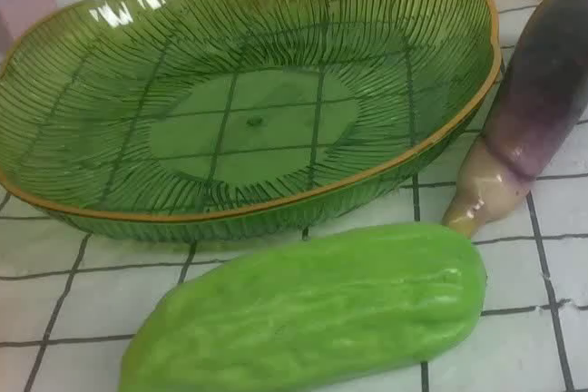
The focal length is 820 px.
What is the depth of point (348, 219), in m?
0.35
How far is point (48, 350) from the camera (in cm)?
31.2
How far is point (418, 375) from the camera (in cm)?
28.3
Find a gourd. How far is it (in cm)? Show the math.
Location: (304, 317)
Edges: (122, 363), (485, 270)
Size in pixels = √((485 − 122)² + (363 − 270)²) = 375 px
Physical size ≈ 12.3 cm
Depth = focal length × physical size ÷ size in pixels = 820 × 12.3 ÷ 375 = 26.9 cm
